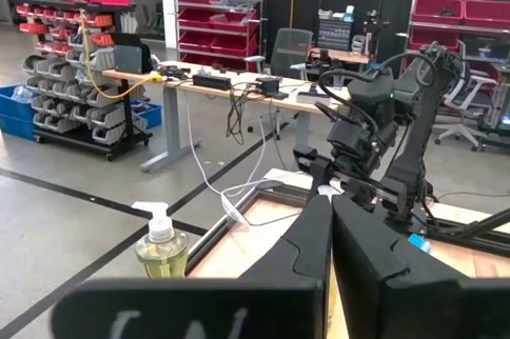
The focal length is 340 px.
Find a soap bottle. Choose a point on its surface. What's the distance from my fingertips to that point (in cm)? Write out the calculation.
Where the fingertips would meet: pixel (332, 213), depth: about 11.0 cm
Soap bottle: pixel (161, 248), depth: about 40.8 cm
Forward = object depth - fingertip depth = 40.8 - 11.0 = 29.8 cm
Right of the fingertips: about -17.7 cm
Down from the fingertips: about 9.6 cm
Distance = sqrt(forward^2 + right^2 + down^2) = sqrt(29.8^2 + (-17.7)^2 + 9.6^2) = 36.0 cm
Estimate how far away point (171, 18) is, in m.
5.43
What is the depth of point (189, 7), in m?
4.98
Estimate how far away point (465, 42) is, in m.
4.06
